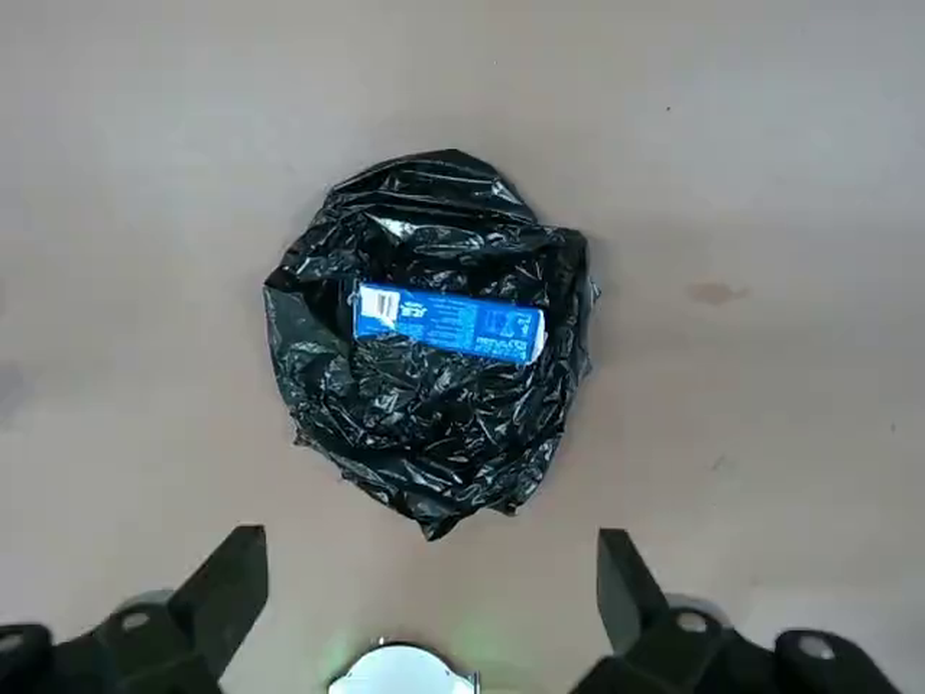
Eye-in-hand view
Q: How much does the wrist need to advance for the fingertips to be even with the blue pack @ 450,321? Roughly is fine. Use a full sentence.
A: The fingertips would draw even with the blue pack @ 450,321 after a forward move of 15 in.
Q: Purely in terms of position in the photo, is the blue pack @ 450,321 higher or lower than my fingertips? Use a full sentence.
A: In the photo, the blue pack @ 450,321 appears higher than the fingertips.
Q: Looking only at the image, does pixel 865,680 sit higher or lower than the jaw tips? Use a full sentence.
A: In the image, pixel 865,680 appears lower than the jaw tips.
